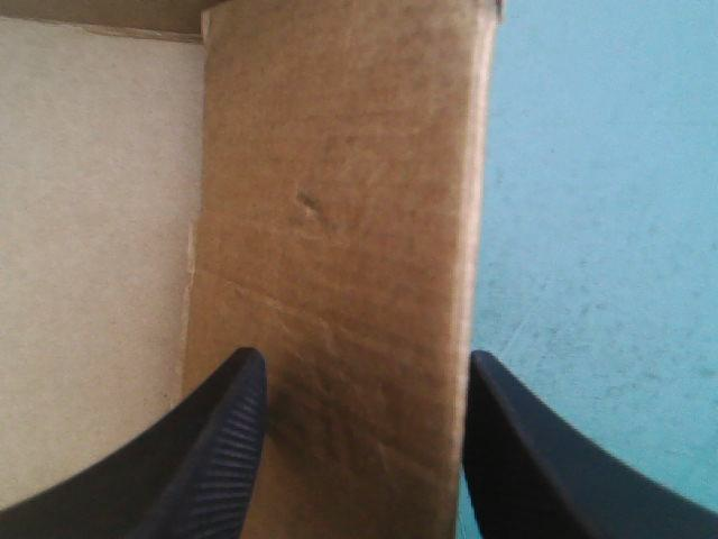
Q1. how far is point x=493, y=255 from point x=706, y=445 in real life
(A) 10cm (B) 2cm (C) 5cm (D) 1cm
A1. (A) 10cm

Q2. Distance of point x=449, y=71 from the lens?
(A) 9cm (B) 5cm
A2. (A) 9cm

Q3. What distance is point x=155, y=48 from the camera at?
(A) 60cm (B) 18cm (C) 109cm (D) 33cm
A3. (B) 18cm

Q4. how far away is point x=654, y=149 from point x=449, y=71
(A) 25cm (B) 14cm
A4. (B) 14cm

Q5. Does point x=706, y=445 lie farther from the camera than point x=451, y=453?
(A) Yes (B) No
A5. (A) Yes

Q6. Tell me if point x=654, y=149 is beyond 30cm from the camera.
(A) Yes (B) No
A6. (B) No

